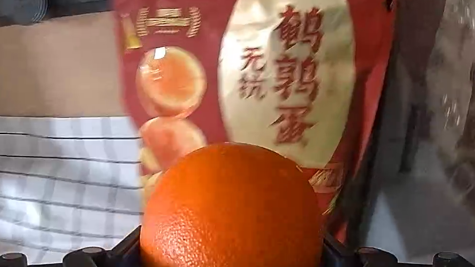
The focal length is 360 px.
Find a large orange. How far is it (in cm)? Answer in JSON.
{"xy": [231, 240], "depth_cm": 9.5}
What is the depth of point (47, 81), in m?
0.456
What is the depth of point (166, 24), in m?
0.327
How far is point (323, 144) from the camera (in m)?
0.321
